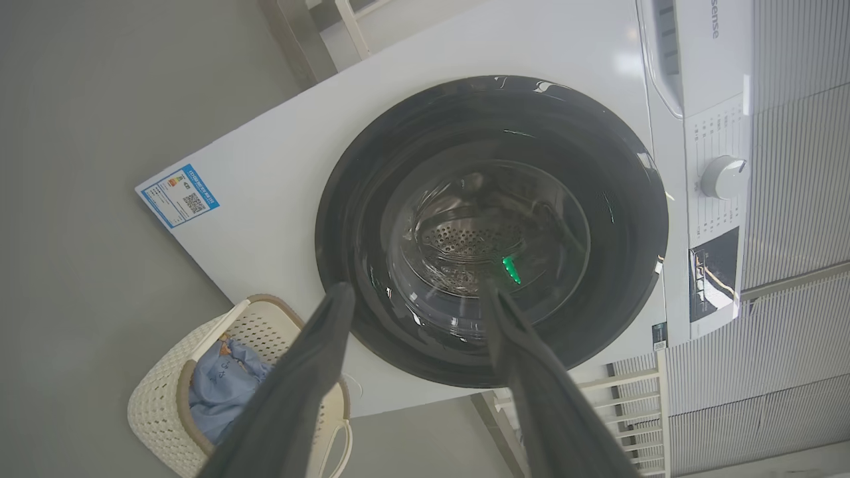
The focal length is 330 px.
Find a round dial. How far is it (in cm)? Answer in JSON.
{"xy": [724, 178], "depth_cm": 41.0}
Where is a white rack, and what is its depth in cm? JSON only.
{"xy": [637, 411], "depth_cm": 179.2}
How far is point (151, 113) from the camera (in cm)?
58.4
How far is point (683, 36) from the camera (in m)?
0.35
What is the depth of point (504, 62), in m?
0.37
